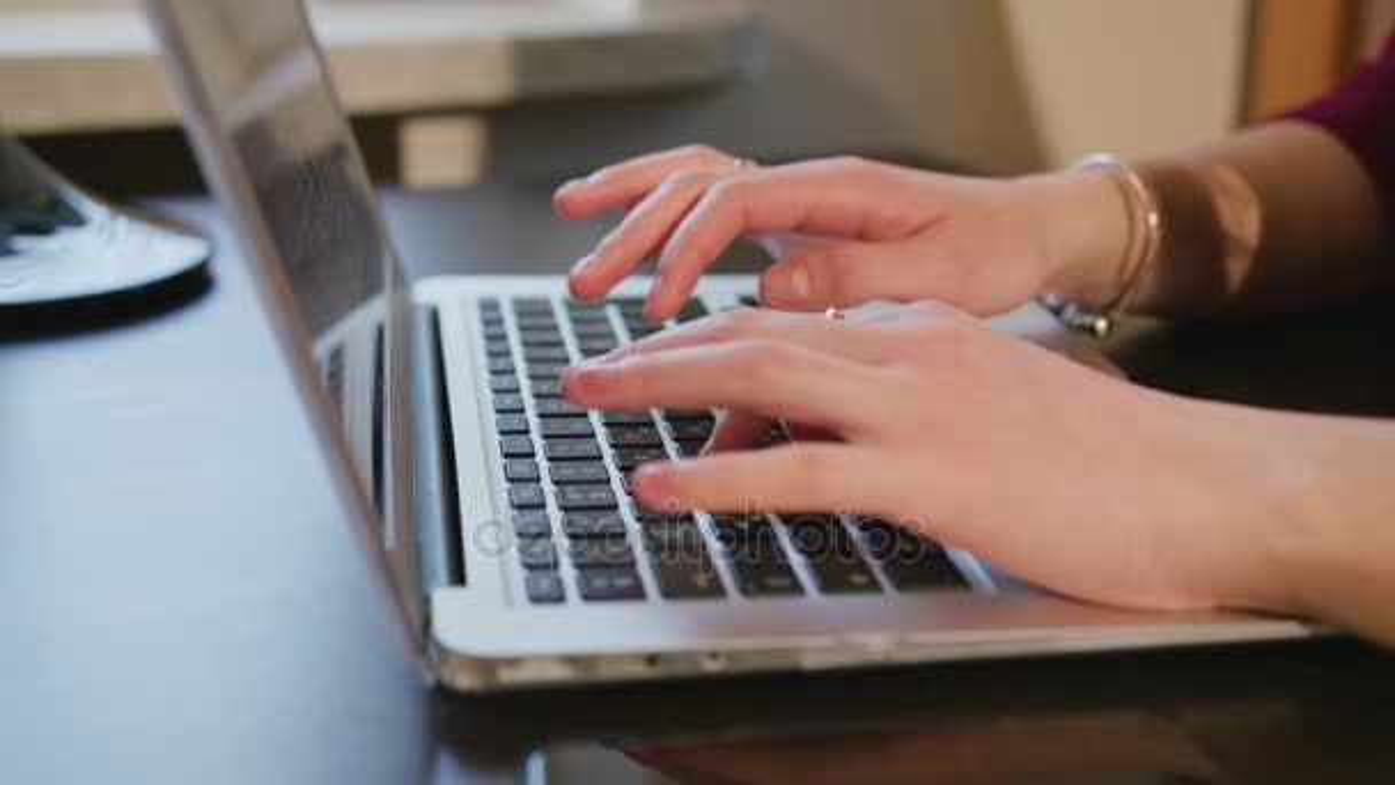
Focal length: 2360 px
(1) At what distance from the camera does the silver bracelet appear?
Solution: 0.725 meters.
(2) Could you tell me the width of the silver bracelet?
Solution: 0.052 meters.
